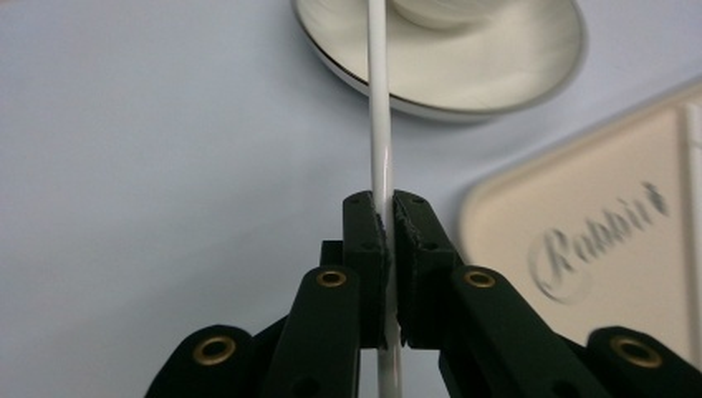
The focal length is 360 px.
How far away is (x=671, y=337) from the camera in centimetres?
17.0

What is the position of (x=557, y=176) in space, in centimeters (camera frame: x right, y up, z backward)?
(11.8, 1.3, -20.5)

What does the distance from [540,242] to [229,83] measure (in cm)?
19.7

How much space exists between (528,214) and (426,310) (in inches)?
5.67

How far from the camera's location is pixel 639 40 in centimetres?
27.4

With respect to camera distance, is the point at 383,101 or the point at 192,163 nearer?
the point at 383,101

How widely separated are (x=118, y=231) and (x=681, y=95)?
347 millimetres

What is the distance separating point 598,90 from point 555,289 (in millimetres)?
155

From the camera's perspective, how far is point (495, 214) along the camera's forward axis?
190mm

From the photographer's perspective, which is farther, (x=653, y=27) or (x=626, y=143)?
(x=653, y=27)

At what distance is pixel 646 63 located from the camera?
0.862ft

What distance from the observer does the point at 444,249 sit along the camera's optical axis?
0.239 ft

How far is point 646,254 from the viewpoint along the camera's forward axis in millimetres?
188

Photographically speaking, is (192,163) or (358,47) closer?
(192,163)

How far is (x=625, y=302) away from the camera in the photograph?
0.575 feet

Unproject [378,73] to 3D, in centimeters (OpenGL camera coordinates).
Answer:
(0.9, 4.1, -11.7)

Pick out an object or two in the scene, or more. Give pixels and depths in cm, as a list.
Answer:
- white stick (379, 125): 10.7 cm
- white saucer (464, 75): 22.6 cm

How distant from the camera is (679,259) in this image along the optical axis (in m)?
0.19
